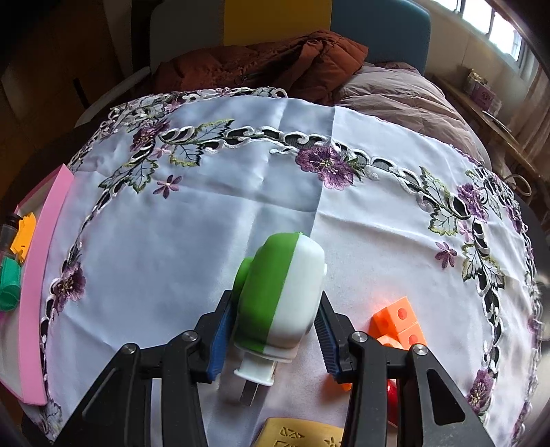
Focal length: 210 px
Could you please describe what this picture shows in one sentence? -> A black gripper is at work over a table covered with a floral embroidered cloth, with a few colourful small objects around it, a pink-rimmed container at the left and padded fabric items in the background.
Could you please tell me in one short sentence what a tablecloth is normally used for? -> It is used to cover and protect or decorate a table.
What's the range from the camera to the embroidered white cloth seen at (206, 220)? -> 6.2 in
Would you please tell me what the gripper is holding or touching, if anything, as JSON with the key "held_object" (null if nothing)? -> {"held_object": "green-and-white plastic object"}
